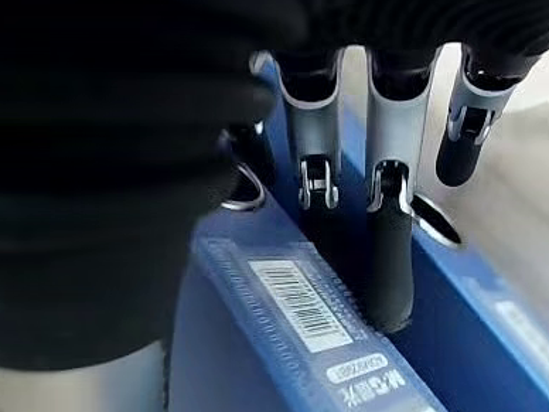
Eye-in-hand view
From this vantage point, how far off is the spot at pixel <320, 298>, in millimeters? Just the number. 111
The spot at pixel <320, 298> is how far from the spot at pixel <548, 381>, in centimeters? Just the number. 7.7
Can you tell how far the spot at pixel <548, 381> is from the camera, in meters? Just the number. 0.123
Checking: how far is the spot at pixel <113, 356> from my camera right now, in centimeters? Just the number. 6.1
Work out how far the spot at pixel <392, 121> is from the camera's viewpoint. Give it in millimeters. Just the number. 122
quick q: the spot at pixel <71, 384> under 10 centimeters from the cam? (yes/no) Yes.
